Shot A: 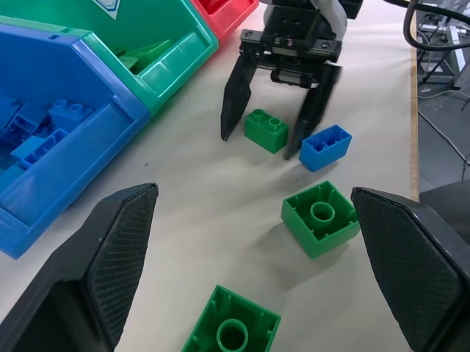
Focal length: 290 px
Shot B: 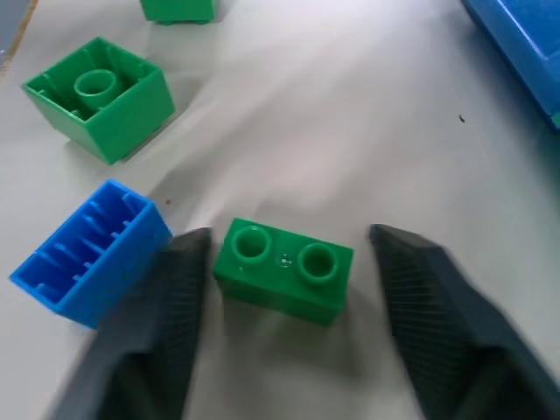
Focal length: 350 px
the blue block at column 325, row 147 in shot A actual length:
3.8 centimetres
